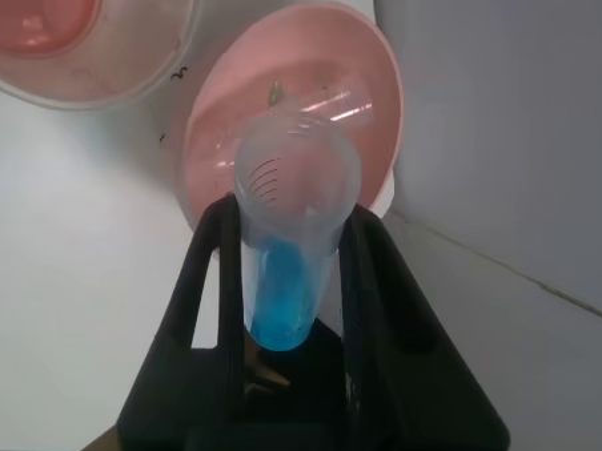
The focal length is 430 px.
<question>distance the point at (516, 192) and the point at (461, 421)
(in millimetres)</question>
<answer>about 291 mm</answer>
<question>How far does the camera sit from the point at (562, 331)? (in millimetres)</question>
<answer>about 369 mm</answer>
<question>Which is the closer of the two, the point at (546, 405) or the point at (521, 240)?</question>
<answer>the point at (521, 240)</answer>
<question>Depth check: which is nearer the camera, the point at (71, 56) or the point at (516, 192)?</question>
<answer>the point at (71, 56)</answer>
